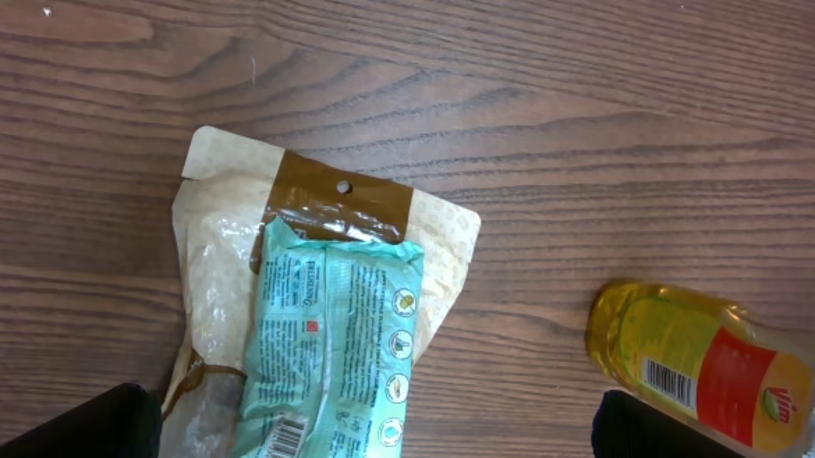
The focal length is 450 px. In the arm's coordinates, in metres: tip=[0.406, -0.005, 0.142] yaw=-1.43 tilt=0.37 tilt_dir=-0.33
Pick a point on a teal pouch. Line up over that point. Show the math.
Teal pouch: pixel (330, 345)
Spot straight below the gripper: (325, 298)
Offset right in the picture ≈ 0.002 m
Offset up in the picture ≈ -0.021 m
Picture right, in the arm's axes = (cos(yaw), sin(yaw)) = (cos(-1.43), sin(-1.43)) = (0.140, -0.990)
Picture up, in the arm's axes = (-sin(yaw), cos(yaw)) = (0.990, 0.140)
Move = offset right · picture right + offset up · picture up = 0.002 · (0.140, -0.990) + (-0.021) · (0.990, 0.140) = (-0.021, -0.005) m
Goal = tip + move = (0.406, -0.005) + (-0.021, -0.005) = (0.385, -0.010) m
Distance to move = √((-0.021)² + (-0.005)²) = 0.022 m
Lined up before the move (within 0.02 m)? 0.022 ≥ 0.02, so no
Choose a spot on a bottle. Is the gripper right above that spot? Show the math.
Bottle: pixel (711, 366)
Spot straight below the gripper: (325, 298)
Offset right in the picture ≈ 0.168 m
Offset up in the picture ≈ -0.030 m
Picture right, in the arm's axes = (cos(yaw), sin(yaw)) = (cos(-1.43), sin(-1.43)) = (0.140, -0.990)
Picture up, in the arm's axes = (-sin(yaw), cos(yaw)) = (0.990, 0.140)
Move = offset right · picture right + offset up · picture up = 0.168 · (0.140, -0.990) + (-0.030) · (0.990, 0.140) = (-0.006, -0.171) m
Goal = tip + move = (0.406, -0.005) + (-0.006, -0.171) = (0.400, -0.176) m
Distance to move = √((-0.006)² + (-0.171)²) = 0.171 m
Lined up (within 0.02 m)? 0.171 ≥ 0.02, so no
